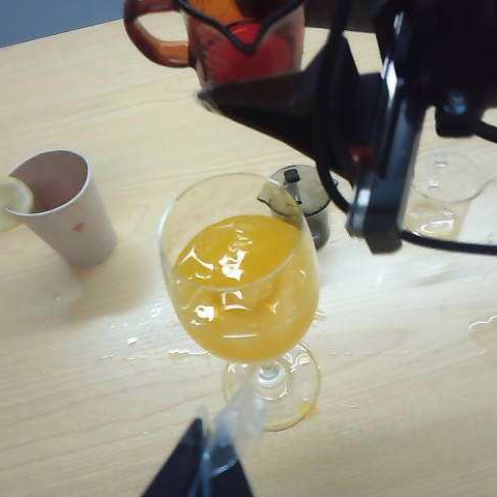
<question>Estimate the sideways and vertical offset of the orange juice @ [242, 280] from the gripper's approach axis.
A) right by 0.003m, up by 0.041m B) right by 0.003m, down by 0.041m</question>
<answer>B</answer>
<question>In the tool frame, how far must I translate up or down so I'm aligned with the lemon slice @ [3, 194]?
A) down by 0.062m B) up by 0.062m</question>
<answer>A</answer>
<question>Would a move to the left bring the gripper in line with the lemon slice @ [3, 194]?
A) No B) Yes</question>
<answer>B</answer>
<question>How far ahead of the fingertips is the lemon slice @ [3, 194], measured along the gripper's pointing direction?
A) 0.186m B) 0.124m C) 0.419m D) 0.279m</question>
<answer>D</answer>
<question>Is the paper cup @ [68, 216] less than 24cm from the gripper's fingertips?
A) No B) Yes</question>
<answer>A</answer>
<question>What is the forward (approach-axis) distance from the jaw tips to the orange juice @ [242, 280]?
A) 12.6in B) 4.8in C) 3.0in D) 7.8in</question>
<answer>B</answer>
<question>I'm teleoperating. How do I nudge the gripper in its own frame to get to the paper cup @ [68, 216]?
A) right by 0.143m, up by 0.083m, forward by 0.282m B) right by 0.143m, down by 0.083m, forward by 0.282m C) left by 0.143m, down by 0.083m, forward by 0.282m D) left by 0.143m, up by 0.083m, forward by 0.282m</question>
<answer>C</answer>
